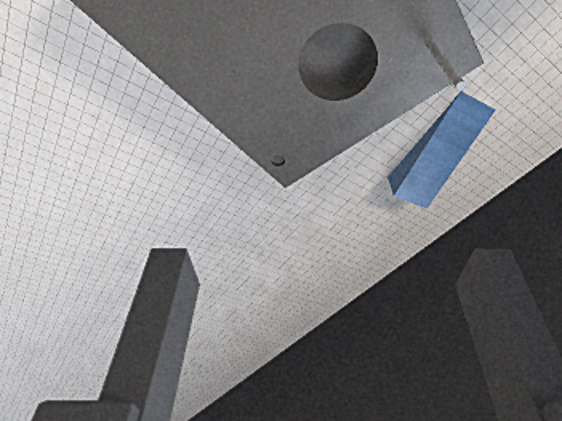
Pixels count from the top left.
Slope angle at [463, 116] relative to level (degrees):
15 degrees
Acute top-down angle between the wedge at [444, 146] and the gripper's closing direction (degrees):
63 degrees
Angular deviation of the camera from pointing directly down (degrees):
46 degrees
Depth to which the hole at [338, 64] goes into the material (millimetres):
22 mm
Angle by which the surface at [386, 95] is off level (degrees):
0 degrees
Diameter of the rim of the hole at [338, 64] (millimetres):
53 mm
